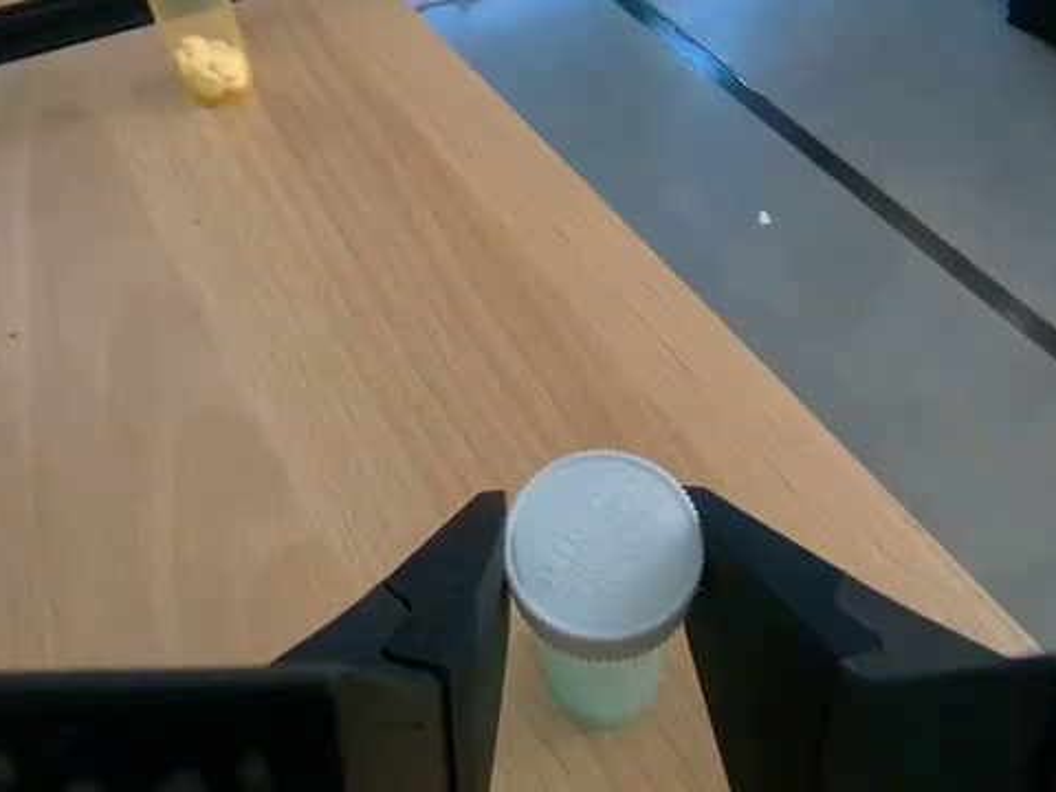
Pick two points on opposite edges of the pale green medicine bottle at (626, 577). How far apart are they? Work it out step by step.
Actual size ~ 2.4 cm
Opposite edges: (525, 617), (701, 548)
Size in pixels = sqrt((701 - 525)**2 + (617 - 548)**2) = 189 px
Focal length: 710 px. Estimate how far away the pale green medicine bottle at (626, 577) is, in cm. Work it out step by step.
Depth = focal length * actual size / size in pixels = 710 * 2.4 / 189 = 9.0 cm
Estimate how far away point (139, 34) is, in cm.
24.4
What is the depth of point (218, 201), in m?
0.200
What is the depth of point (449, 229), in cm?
19.9
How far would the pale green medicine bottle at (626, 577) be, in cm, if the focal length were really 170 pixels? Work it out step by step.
Depth = focal length * actual size / size in pixels = 170 * 2.4 / 189 = 2.2 cm
